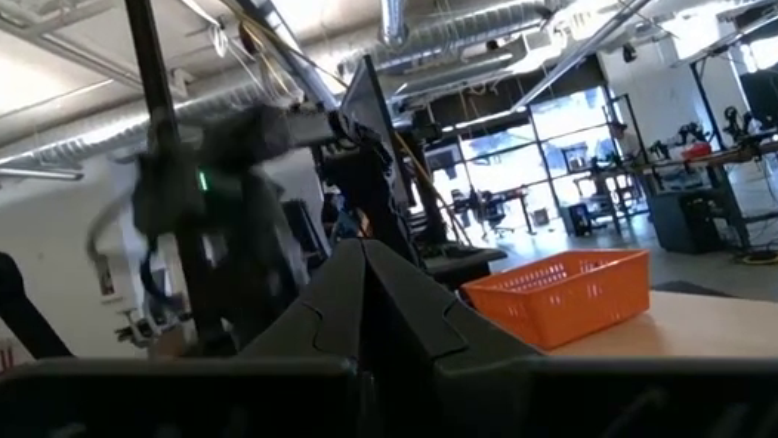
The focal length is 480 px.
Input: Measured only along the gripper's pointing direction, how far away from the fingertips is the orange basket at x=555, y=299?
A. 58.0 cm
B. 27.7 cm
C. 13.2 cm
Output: B
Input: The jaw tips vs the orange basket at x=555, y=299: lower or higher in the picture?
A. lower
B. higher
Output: B
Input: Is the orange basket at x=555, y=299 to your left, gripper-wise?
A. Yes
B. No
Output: B
